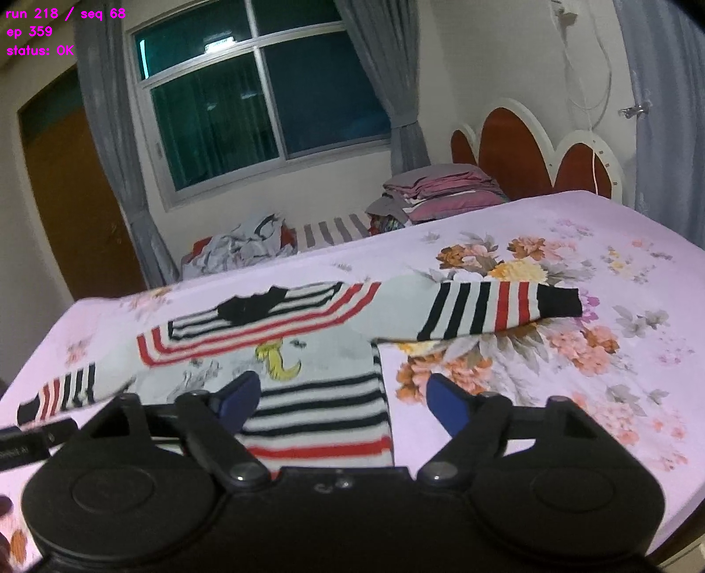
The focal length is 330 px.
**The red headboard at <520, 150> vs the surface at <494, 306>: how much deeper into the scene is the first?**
0.80 metres.

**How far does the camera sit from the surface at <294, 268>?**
It's 0.78 metres away.

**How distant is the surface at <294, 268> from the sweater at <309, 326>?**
Roughly 0.27 metres.

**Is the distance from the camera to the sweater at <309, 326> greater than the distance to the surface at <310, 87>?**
No.

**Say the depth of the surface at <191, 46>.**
1.52 metres.

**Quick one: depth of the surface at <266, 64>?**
I'd say 1.70 metres.

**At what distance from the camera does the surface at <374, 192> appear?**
Estimated at 2.16 metres.

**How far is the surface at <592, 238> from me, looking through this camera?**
Maybe 0.58 metres.

